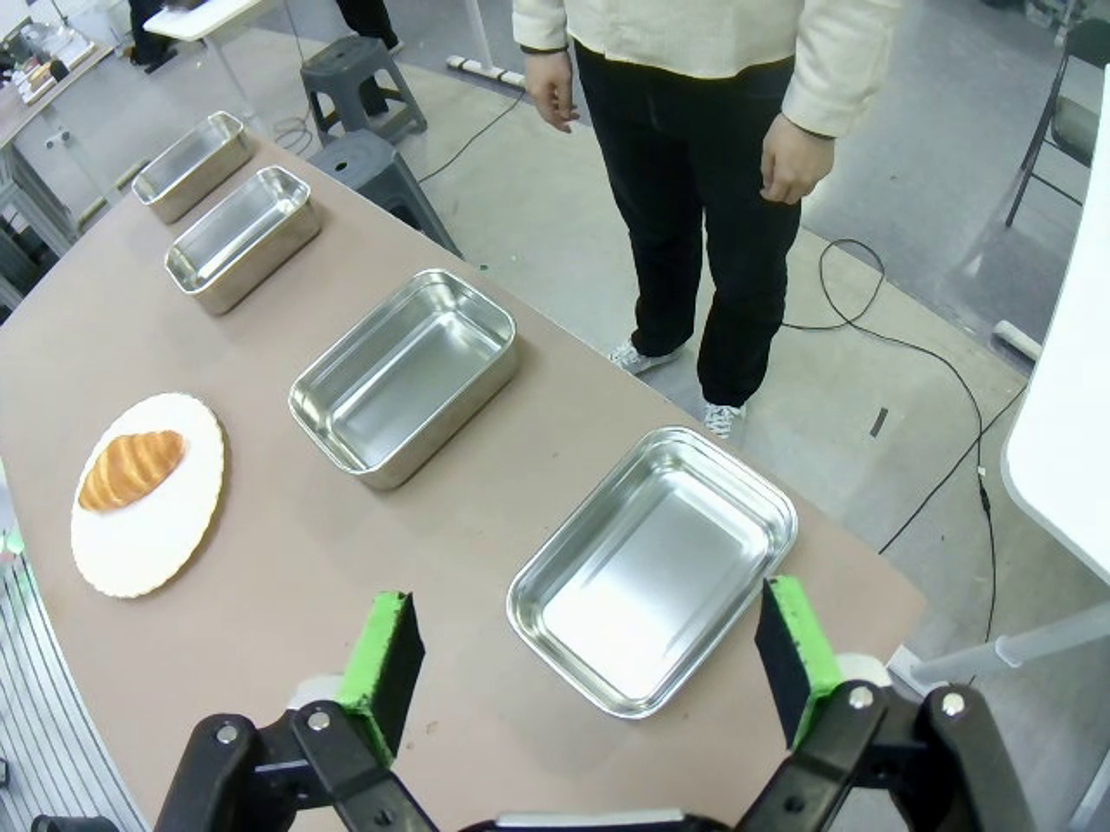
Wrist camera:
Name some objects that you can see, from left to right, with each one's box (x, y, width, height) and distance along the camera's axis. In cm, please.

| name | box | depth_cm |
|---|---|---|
| white plate | [71, 393, 153, 205] | 50.8 |
| deep rectangular metal container | [132, 111, 121, 113] | 71.8 |
| deep rectangular metal container | [165, 166, 156, 148] | 68.5 |
| black cable | [274, 0, 40, 156] | 232.8 |
| shallow silver metal tray | [290, 270, 227, 219] | 56.1 |
| gray plastic stool | [300, 36, 127, 110] | 176.1 |
| gray plastic stool | [309, 130, 152, 127] | 145.8 |
| white table | [447, 0, 79, 90] | 229.6 |
| shallow silver metal tray | [506, 428, 292, 290] | 44.2 |
| white table | [891, 116, 219, 713] | 42.9 |

